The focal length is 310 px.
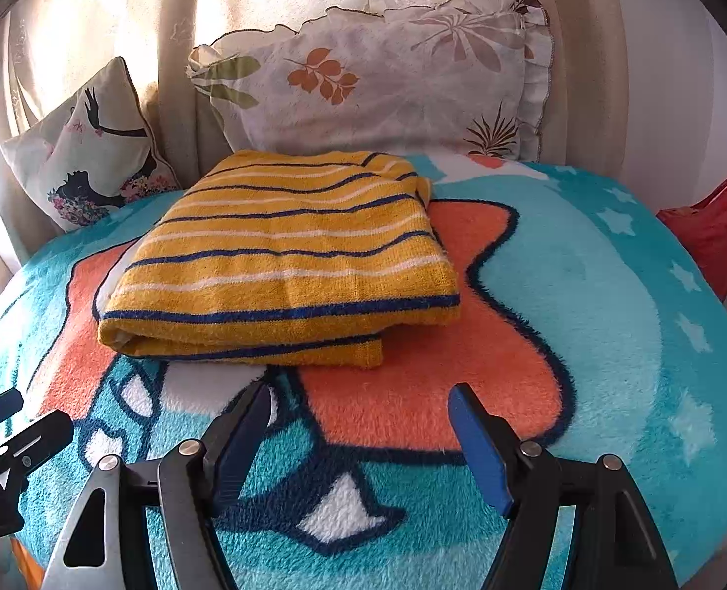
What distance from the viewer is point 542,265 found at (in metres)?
0.207

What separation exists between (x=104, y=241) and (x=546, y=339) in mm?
529

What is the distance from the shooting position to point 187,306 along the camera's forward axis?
14.6 cm

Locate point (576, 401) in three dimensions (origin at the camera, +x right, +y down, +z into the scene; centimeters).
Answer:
(11.6, 5.7, 12.8)

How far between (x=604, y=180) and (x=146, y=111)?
743 millimetres

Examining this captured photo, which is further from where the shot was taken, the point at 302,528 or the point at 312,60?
the point at 312,60

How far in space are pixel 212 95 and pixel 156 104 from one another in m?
0.133

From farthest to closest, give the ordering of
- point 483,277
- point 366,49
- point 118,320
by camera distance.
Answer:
1. point 366,49
2. point 483,277
3. point 118,320

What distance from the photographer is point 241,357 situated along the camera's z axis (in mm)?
158

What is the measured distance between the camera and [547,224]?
0.803 feet

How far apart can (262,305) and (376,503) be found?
106 mm

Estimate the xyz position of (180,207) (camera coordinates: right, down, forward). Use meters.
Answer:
(-0.143, -0.070, 0.201)

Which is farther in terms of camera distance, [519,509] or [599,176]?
[599,176]

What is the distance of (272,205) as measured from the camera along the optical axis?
20.3 centimetres

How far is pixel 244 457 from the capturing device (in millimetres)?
79

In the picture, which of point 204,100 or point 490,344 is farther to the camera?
point 204,100

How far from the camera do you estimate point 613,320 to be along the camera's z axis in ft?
0.528

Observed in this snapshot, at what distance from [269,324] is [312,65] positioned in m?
0.323

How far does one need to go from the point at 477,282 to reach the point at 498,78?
29.6cm

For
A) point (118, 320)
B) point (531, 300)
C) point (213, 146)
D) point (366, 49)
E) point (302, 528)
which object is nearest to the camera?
point (302, 528)

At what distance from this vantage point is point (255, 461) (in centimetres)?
12.4

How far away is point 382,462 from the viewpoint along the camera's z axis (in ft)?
0.400

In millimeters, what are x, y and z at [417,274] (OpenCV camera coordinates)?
(24, -9, 138)
